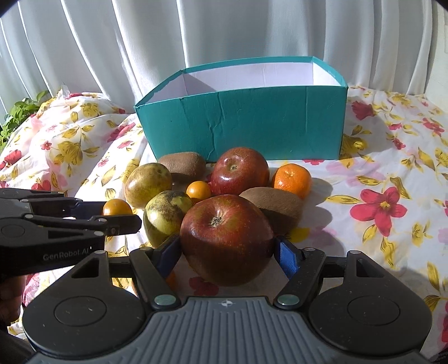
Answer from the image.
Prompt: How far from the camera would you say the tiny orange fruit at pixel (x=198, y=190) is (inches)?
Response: Around 9.4 inches.

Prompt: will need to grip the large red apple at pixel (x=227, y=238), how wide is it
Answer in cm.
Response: Around 5.7 centimetres.

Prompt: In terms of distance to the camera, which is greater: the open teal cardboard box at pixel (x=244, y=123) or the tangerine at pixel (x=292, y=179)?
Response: The open teal cardboard box.

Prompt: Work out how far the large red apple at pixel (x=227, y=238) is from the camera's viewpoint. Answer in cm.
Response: Around 11.6 centimetres.

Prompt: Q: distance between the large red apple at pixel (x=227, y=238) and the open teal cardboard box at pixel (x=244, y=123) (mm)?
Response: Around 175 millimetres.

